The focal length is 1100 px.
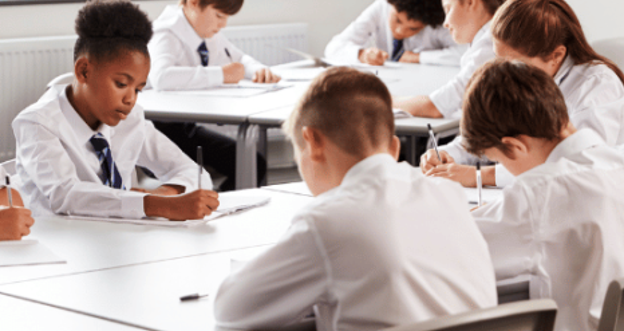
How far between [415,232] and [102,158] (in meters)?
1.24

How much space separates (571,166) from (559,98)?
153mm

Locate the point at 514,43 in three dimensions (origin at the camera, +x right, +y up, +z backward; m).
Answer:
(0.53, 0.32, -2.92)

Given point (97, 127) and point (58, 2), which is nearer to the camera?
point (97, 127)

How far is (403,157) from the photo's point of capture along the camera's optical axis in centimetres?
447

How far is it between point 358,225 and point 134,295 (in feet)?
1.54

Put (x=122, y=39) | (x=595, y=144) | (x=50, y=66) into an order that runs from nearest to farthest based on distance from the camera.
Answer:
(x=595, y=144) → (x=122, y=39) → (x=50, y=66)

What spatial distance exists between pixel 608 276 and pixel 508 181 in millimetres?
875

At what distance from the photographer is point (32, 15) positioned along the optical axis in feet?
17.5

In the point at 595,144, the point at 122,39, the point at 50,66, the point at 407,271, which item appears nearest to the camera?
the point at 407,271

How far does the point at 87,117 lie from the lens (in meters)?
2.77

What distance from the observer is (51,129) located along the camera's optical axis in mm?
2687

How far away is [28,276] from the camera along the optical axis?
2052 millimetres

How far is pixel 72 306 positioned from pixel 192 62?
289cm

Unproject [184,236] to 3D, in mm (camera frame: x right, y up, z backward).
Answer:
(-280, -156, -2406)

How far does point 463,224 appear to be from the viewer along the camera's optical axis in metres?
1.88

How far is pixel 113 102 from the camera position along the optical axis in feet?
8.91

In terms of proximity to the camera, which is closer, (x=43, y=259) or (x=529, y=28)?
(x=43, y=259)

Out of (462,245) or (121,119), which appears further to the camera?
(121,119)

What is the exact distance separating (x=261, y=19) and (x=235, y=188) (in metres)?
2.00

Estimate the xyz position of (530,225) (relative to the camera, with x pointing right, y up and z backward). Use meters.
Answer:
(0.41, -0.11, -2.11)

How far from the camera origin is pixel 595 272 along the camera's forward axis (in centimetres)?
206

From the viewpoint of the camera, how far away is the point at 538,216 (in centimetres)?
210
